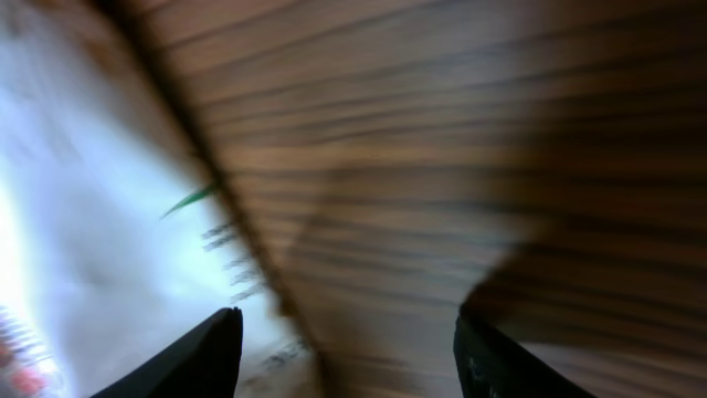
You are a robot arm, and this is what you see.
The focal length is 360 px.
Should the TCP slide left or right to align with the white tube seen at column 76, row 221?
left
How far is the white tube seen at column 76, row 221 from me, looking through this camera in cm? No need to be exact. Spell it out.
twelve centimetres
